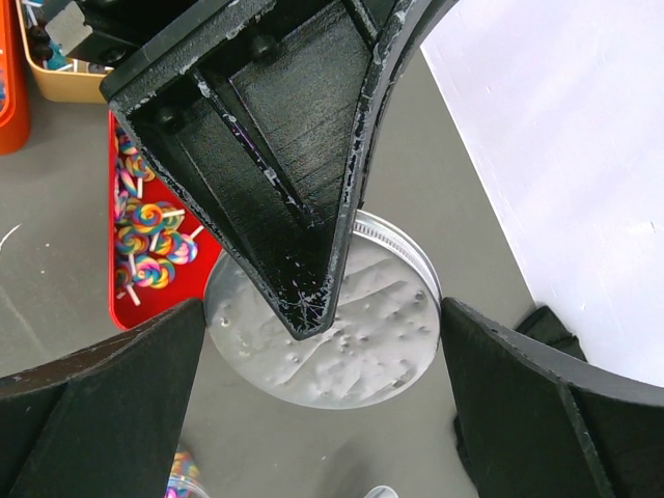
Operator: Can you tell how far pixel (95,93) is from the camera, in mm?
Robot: It's roughly 325 mm from the lens.
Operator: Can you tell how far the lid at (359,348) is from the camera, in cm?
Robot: The camera is 13.9 cm from the lid at (359,348).
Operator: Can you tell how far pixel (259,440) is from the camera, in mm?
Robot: About 387 mm.
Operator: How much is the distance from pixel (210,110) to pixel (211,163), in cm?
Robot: They're about 1.4 cm apart.
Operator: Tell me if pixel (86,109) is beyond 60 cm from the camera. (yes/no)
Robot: no
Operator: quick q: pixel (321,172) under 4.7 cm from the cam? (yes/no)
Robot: no
